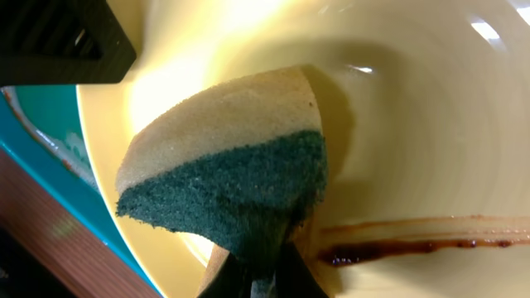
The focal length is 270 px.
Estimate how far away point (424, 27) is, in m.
0.069
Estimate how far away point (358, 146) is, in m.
0.086
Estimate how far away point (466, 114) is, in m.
0.071
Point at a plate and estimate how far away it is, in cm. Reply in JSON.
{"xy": [414, 108], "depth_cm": 7.6}
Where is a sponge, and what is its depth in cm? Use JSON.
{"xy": [240, 165], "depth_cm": 7.1}
